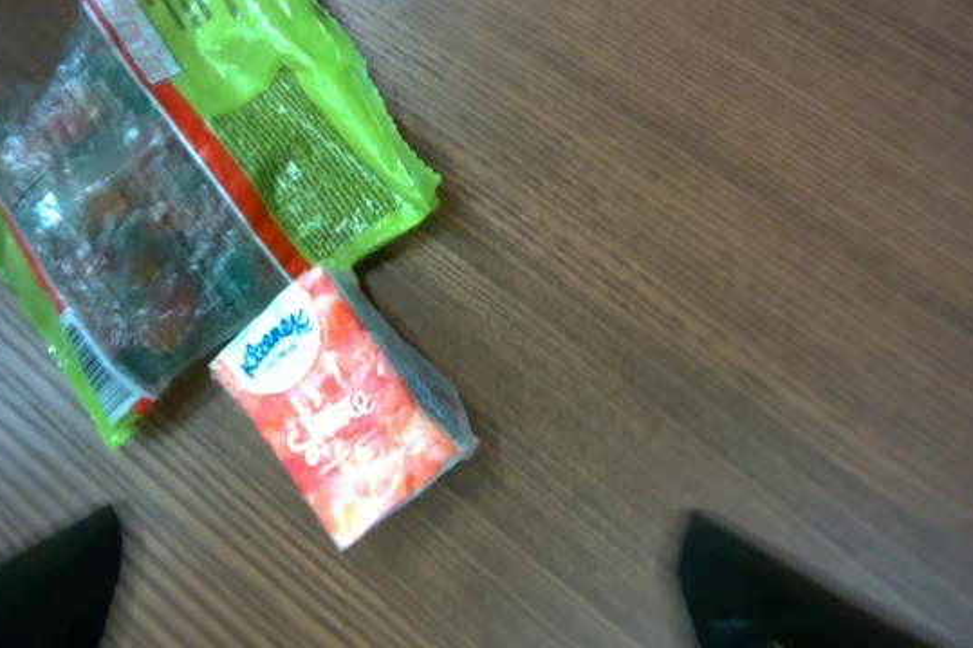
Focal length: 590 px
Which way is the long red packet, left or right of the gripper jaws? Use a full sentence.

Compared with the jaws, the long red packet is off to the left.

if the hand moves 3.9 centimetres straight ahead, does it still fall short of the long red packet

yes

